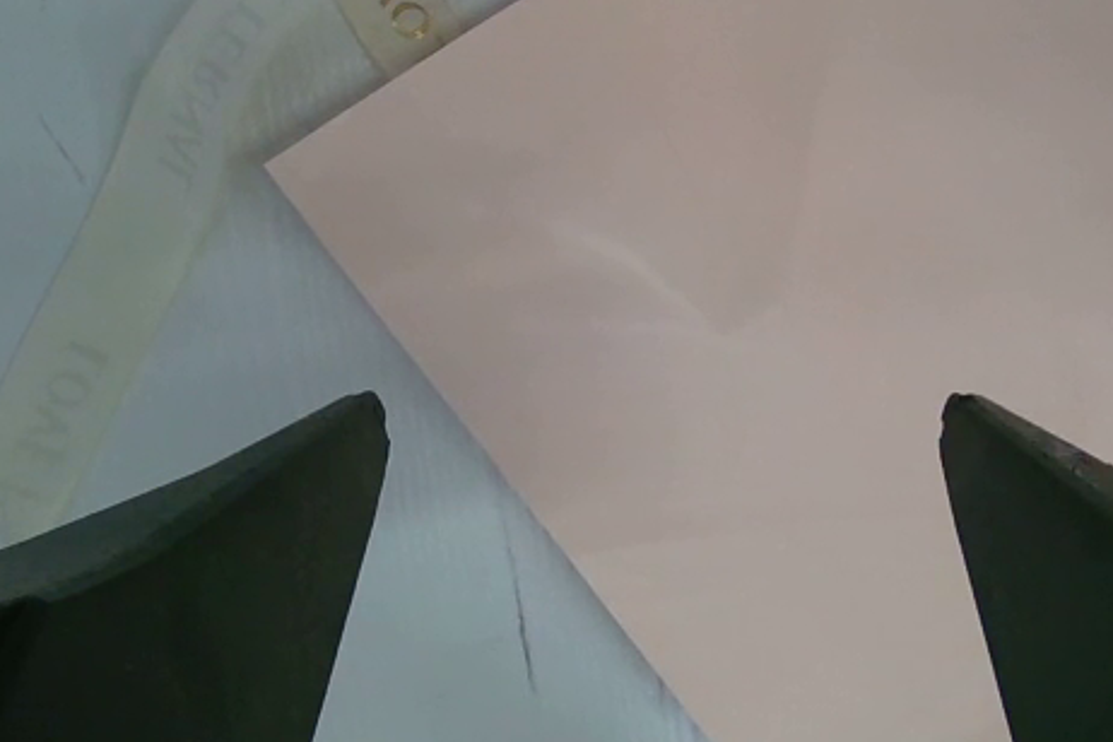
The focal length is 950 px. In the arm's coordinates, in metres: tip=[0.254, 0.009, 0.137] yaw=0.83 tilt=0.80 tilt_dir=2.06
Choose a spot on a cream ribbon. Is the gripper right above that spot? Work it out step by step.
Cream ribbon: at (297, 30)
Where the gripper would land: (523, 311)
Gap right in the image ≈ -0.055 m
Gap up in the image ≈ 0.074 m
Image right, in the arm's axes = (cos(yaw), sin(yaw)) = (cos(0.83), sin(0.83)) = (0.675, 0.738)
Image up, in the arm's axes = (-sin(yaw), cos(yaw)) = (-0.738, 0.675)
Move = gap right × image right + gap up × image up = -0.055 × (0.675, 0.738) + 0.074 × (-0.738, 0.675) = (-0.092, 0.009) m
Target = tip + move = (0.254, 0.009) + (-0.092, 0.009) = (0.162, 0.018) m
Length of the move = √((-0.092)² + 0.009²) = 0.092 m
Lined up (within 0.02 m)? 0.092 ≥ 0.02, so no
